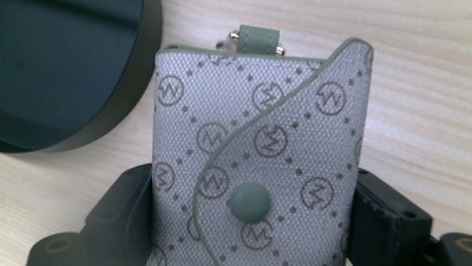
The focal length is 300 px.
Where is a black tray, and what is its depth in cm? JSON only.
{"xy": [26, 76], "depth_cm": 18.5}
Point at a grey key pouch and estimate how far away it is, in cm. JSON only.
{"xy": [258, 201], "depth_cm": 6.6}
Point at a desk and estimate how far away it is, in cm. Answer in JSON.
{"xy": [435, 104], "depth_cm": 15.4}
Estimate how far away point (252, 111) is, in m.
0.069
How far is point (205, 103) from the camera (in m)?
0.070
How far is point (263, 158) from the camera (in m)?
0.067
